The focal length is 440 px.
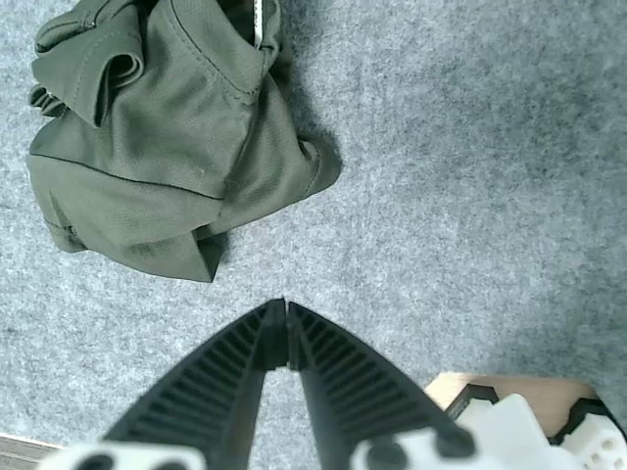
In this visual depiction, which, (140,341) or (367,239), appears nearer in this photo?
(367,239)

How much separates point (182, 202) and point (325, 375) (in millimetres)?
127

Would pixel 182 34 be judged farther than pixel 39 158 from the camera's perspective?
No

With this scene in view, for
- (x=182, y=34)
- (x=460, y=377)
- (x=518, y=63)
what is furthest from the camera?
(x=460, y=377)

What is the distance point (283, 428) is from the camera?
0.866 ft

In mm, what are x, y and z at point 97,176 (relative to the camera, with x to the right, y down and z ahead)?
(-96, -26, 198)

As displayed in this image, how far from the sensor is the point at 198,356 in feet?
0.339

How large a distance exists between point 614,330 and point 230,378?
0.673 ft

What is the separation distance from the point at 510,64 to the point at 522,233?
80 mm

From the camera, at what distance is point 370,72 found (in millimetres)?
219

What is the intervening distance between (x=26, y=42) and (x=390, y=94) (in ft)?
0.686

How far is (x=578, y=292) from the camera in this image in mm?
217

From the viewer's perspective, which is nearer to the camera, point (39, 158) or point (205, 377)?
point (205, 377)

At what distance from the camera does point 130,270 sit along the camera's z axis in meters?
0.265

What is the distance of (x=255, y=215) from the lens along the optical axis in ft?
0.747

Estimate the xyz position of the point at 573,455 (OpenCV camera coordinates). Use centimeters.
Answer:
(13.1, 11.0, 22.1)

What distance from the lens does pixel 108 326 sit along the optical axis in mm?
275

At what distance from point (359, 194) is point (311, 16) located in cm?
9.1

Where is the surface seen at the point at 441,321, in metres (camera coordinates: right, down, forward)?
(0.067, 0.045, 0.230)

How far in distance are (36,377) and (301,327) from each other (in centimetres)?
25.7

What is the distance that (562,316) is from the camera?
0.220m

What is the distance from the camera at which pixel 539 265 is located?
21.9cm

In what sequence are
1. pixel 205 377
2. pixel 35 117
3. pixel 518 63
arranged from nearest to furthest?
pixel 205 377 → pixel 518 63 → pixel 35 117
